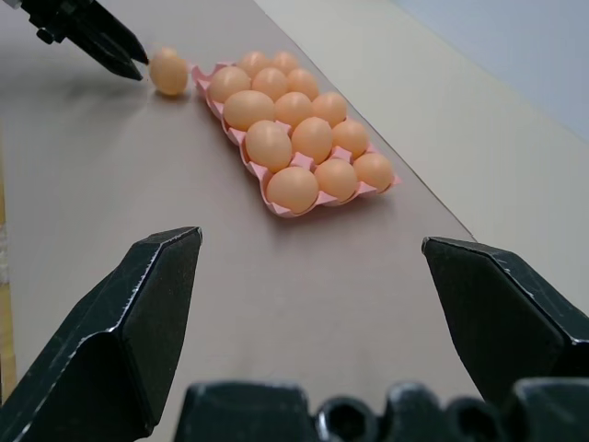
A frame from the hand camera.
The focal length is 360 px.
Need to know the nearer one: pixel [371, 133] or pixel [495, 276].
=> pixel [495, 276]
From where this photo was taken, how far away is pixel [87, 297]? Report lengths in centimeters. Number only.
=> 6.3
Tell me the distance from the camera to pixel [349, 188]. Report lengths in centimeters. Number only.
=> 31.5
Find the distance between pixel [193, 79] and the camera. Report lengths in centimeters. Number only.
=> 40.2
